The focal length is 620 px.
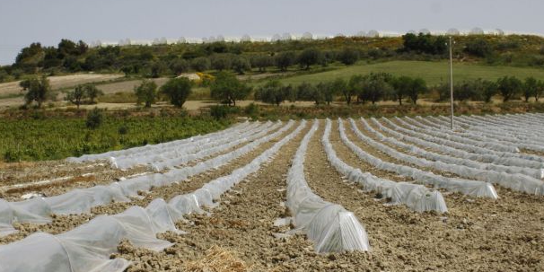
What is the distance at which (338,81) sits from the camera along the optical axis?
7084 cm

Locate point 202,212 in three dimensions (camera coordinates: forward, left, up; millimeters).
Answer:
(12374, 1392, -1522)

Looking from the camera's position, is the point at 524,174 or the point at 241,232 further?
the point at 524,174

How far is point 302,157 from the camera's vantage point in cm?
2456

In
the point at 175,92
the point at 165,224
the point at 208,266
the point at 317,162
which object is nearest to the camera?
the point at 208,266

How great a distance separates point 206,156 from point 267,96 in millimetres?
42344

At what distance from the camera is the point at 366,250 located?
350 inches

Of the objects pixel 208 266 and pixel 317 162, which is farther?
pixel 317 162

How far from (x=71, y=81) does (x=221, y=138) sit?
159 feet

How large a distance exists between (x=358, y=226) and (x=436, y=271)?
1301 millimetres

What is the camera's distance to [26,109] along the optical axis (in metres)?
55.4

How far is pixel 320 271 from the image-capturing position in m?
7.94

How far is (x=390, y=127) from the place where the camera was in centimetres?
4544

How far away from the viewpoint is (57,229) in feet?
33.3

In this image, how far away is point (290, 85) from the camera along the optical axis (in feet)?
229

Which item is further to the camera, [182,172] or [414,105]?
[414,105]

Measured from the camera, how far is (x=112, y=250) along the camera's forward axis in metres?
8.09

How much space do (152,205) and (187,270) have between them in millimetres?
2874

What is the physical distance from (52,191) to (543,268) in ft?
35.1

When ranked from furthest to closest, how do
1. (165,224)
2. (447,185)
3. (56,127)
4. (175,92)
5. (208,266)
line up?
1. (175,92)
2. (56,127)
3. (447,185)
4. (165,224)
5. (208,266)

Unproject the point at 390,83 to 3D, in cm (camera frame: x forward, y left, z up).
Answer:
(7211, -1357, 612)

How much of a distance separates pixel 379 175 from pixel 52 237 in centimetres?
1431

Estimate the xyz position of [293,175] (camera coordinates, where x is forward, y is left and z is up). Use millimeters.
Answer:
(17038, -593, -1076)
